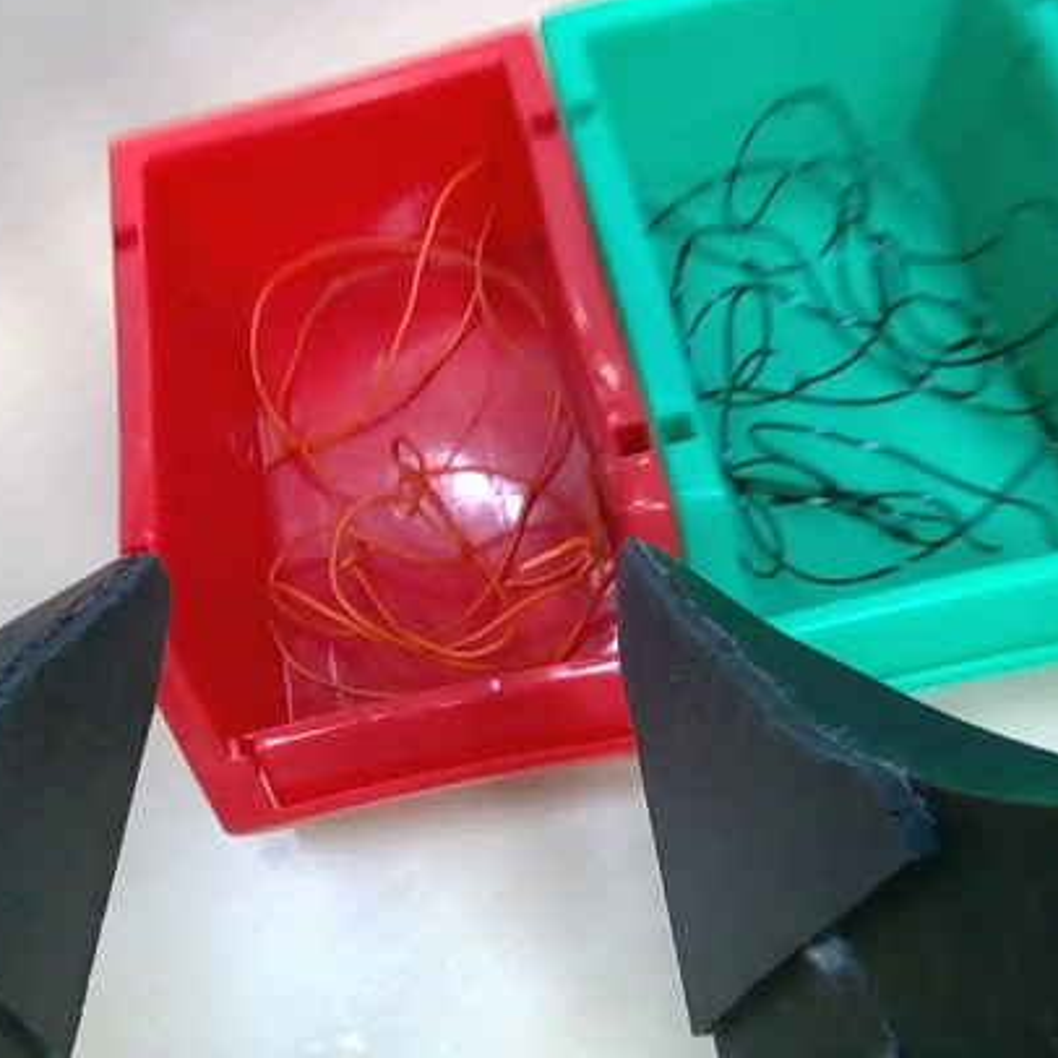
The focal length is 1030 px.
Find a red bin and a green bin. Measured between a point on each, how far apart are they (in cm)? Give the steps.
Red bin: pixel (165, 342), depth ≈ 26.1 cm
Green bin: pixel (770, 3), depth ≈ 26.1 cm
Difference across the image ≈ 17.7 cm
Depth difference = 26.1 - 26.1 = 0.0 cm
Total distance = √(difference across the image² + depth difference²) = √(17.7² + 0.0²) = 17.7 cm
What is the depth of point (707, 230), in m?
0.31
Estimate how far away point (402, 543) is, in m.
0.30
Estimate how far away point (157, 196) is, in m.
0.28
